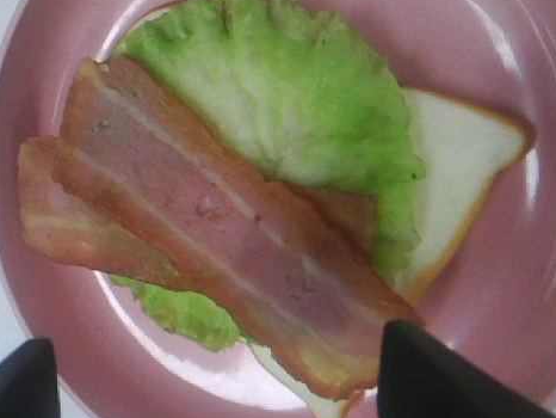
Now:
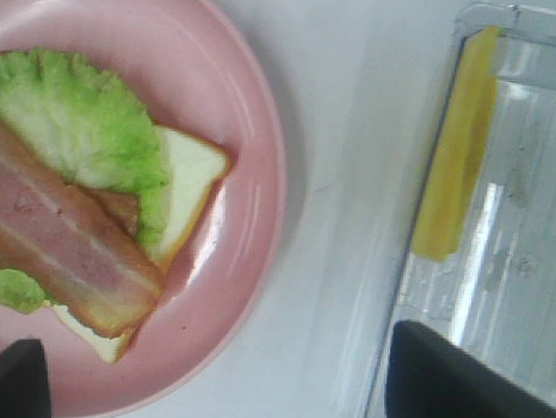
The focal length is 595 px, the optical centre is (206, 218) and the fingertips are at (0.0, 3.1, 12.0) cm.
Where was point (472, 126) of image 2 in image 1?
out of view
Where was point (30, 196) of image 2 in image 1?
[217, 197]
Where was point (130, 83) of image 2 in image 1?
[358, 26]
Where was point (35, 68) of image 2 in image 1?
[220, 19]
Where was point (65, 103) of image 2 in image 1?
[262, 64]
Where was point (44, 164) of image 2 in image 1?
[235, 152]
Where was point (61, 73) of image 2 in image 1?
[257, 22]
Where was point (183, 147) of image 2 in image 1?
[448, 120]
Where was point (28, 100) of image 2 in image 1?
[211, 65]
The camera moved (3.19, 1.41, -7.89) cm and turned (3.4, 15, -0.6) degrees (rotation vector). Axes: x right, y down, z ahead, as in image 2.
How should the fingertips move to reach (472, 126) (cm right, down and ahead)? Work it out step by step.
Match in image 1: out of view, so can't triangulate
Depth ~ 21.5 cm
Right of the camera = (x - centre x) * depth / focal length = (472 - 206) * 21.5 / 595 = 9.6 cm
Down from the camera = (y - centre y) * depth / focal length = (126 - 218) * 21.5 / 595 = -3.3 cm
From the fingertips = (right, down, depth) - fingertips = (9.6, -3.3, 21.5) - (0.0, 3.1, 12.0) = (9.6, -6.4, 9.5) cm
Would closing now pinch that exact spot? no
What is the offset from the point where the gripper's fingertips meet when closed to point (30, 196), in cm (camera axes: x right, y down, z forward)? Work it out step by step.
Match in image 1: (217, 197)
Lens distortion: small
With the camera's turn undone = (217, 197) rotated by (-3.4, -15, 0.6) degrees = (58, 232)
Disparity in y = 232 - 196 = 36 px
Pixels from centre = 232 - 218 = 14 px
Depth = (focal length * move down - pixels from centre * move ahead) / disparity = (595 * 1.41 - 14 * (-7.89)) / 36 = (838.95 - (-110.46)) / 36 = 949.41 / 36 = 26.4 cm
Right of the camera = (x - centre x) * depth / focal length = (30 - 206) * 26.4 / 595 = -7.8 cm
Down from the camera = (y - centre y) * depth / focal length = (196 - 218) * 26.4 / 595 = -1.0 cm
From the fingertips = (right, down, depth) - fingertips = (-7.8, -1.0, 26.4) - (0.0, 3.1, 12.0) = (-7.8, -4.1, 14.4) cm
Would closing now pinch that exact spot? no
